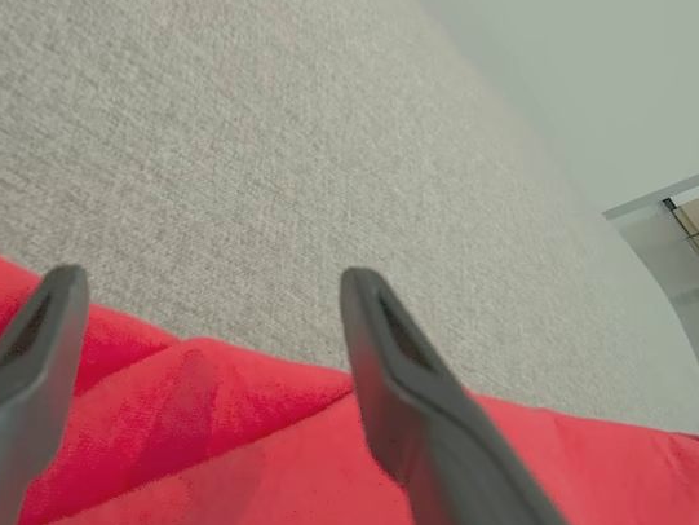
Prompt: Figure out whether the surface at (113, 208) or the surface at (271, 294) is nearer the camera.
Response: The surface at (113, 208) is nearer the lens.

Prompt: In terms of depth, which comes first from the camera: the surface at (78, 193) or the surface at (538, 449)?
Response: The surface at (78, 193) is nearer the lens.

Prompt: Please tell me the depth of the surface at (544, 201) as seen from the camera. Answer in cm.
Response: Depth: 38.5 centimeters.

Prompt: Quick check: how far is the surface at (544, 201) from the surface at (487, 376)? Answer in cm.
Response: About 17.4 centimeters, straight-line.

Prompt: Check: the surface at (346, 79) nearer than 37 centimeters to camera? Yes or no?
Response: yes

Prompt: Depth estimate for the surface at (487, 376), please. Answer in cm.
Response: Depth: 23.8 centimeters.

